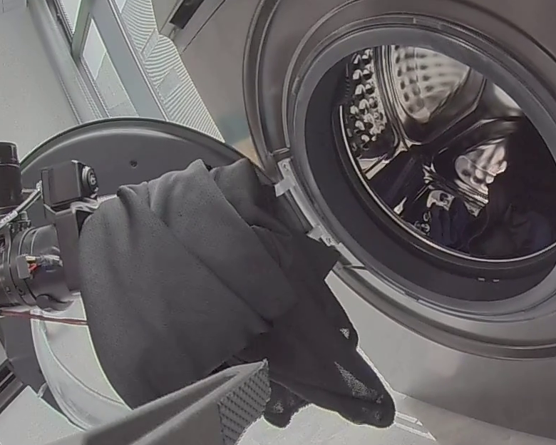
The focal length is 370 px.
(1) Less than 9.1 centimetres between the lens and the surface at (483, 34)? Answer yes or no.
Solution: No.
(2) Estimate the distance that separates the surface at (484, 11) and the surface at (483, 34). Use a full sentence.
Solution: A string stretched from the surface at (484, 11) to the surface at (483, 34) would measure 1.5 centimetres.
(3) Work out which of the surface at (516, 65) and the surface at (420, 224) is closer to the camera. Use a full sentence.
Solution: Comparing how far the surface at (516, 65) and the surface at (420, 224) are from the camera, the nearer is the surface at (516, 65).
(4) Could you figure out which of the surface at (293, 282) and the surface at (101, 131) is farther away? Use a full sentence.
Solution: For the surface at (293, 282) versus the surface at (101, 131), the deeper object is the surface at (101, 131).
(5) The surface at (101, 131) is how far from the surface at (461, 84)? Use a full sentence.
Solution: The 3D distance between the surface at (461, 84) and the surface at (101, 131) comes to 49.3 centimetres.
(6) What depth does the camera see the surface at (484, 11) at? Use a full sentence.
Solution: In this image, the depth of the surface at (484, 11) is roughly 17.9 centimetres.
(7) Depth reading at the surface at (461, 84)? Use a full sentence.
Solution: The surface at (461, 84) lies at roughly 49.3 centimetres from the camera.
